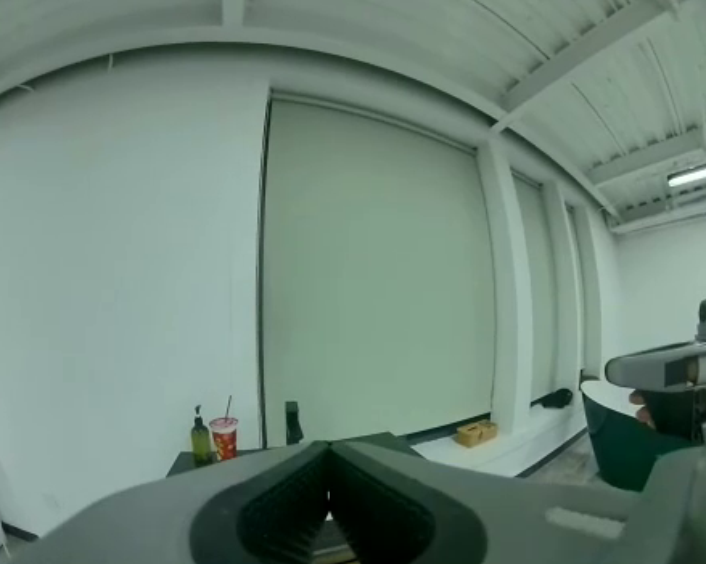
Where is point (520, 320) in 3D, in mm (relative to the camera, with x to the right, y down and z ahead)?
(1099, 216, 1429)

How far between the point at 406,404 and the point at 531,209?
2.126 metres

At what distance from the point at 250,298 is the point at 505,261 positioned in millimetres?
1593

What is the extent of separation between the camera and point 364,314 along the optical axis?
1198 mm

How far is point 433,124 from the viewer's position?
5.220 ft

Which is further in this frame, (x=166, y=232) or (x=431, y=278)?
(x=431, y=278)

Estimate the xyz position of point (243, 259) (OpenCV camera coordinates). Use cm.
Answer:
(-40.2, -9.3, 84.7)

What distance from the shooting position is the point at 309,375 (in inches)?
41.06

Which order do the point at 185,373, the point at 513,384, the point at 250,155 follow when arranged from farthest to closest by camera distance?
1. the point at 513,384
2. the point at 250,155
3. the point at 185,373

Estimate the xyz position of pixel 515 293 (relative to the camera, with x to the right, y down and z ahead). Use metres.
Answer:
(1.063, 0.043, 1.458)

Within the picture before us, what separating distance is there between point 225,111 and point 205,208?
1.705 feet

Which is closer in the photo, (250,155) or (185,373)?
(185,373)

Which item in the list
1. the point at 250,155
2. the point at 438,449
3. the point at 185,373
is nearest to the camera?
the point at 185,373

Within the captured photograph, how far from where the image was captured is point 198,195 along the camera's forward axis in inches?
32.42

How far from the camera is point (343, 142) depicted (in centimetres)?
133.4

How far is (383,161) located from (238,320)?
3.975 ft

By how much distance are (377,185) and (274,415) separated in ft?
4.328

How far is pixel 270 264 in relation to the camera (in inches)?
41.95

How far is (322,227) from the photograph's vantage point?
1.192m

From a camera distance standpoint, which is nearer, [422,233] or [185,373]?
[185,373]

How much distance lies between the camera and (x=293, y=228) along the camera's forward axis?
113.6cm

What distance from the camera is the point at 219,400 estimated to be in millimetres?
707

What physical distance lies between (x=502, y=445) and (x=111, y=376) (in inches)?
81.37
